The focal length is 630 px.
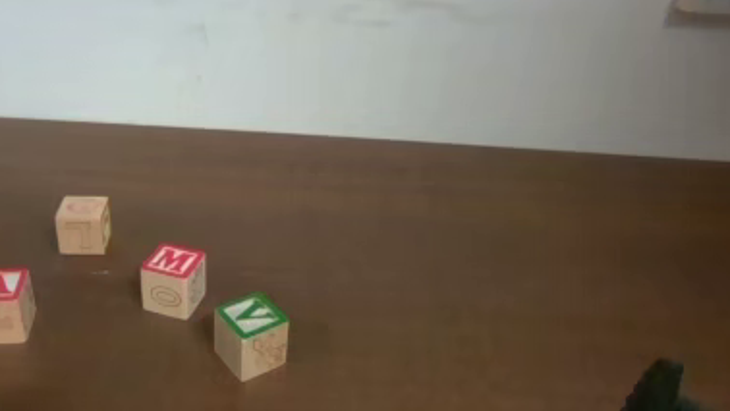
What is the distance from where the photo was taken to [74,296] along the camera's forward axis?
0.368 metres

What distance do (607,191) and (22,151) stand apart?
529 mm

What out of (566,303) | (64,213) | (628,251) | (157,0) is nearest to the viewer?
(64,213)

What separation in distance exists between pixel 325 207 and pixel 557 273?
0.177 metres

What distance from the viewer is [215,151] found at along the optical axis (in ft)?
1.889

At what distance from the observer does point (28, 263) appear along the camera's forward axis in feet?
1.275

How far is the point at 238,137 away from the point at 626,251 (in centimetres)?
35.0

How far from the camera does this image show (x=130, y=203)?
1.555 ft

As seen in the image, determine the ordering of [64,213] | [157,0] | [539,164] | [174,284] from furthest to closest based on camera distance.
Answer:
[539,164] → [157,0] → [64,213] → [174,284]

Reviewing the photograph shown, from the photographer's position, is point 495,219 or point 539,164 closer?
point 495,219

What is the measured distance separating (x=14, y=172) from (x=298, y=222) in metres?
0.249

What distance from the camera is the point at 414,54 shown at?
2.010ft

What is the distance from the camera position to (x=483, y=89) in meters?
0.639

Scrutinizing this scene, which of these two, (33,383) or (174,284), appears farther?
(174,284)

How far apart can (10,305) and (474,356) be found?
26.3cm

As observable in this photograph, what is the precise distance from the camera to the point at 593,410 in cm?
35.4

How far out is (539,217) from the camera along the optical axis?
54.2cm

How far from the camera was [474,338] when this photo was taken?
0.392m

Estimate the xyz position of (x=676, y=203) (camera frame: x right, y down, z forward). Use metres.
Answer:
(0.268, -0.002, 0.598)

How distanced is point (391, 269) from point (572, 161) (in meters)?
0.293

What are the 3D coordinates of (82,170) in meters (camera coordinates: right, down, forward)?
(-0.245, -0.030, 0.512)

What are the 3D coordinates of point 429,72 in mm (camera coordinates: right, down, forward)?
(59, -129, 623)

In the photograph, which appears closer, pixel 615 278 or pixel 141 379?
pixel 141 379
